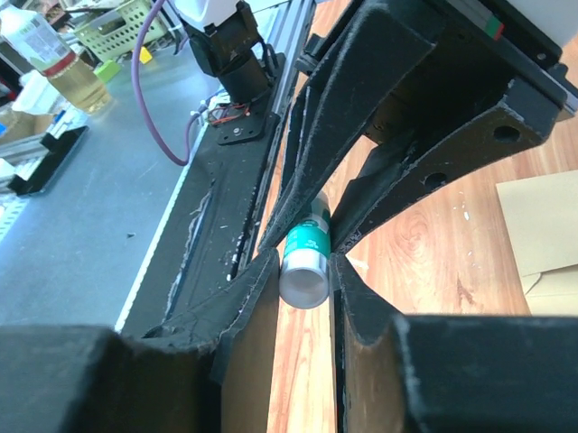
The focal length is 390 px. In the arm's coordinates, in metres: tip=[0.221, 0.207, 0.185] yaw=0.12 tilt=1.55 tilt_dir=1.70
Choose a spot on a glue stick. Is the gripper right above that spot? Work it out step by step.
Glue stick: at (303, 283)
Spot straight below the gripper: (396, 382)
Error right in the picture ≈ 0.002 m
Error up in the picture ≈ -0.012 m, ignoring height (the point only appears above the landing spot because of the viewpoint)
Picture right, in the arm's axes = (cos(yaw), sin(yaw)) = (cos(0.12), sin(0.12)) = (0.993, 0.120)
Picture up, in the arm's axes = (-sin(yaw), cos(yaw)) = (-0.120, 0.993)
Move = error right × picture right + error up × picture up = 0.002 × (0.993, 0.120) + (-0.012) × (-0.120, 0.993) = (0.003, -0.012) m
Goal = tip + move = (0.221, 0.207) + (0.003, -0.012) = (0.224, 0.195) m
Length of the move = √(0.003² + (-0.012)²) = 0.012 m
Lined up (within 0.02 m)? 0.012 < 0.02, so yes
